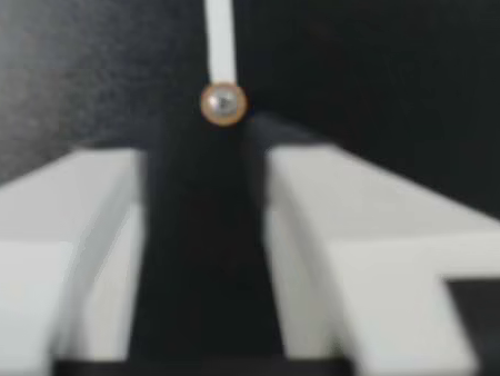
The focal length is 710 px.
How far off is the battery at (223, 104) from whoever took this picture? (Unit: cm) 23 cm
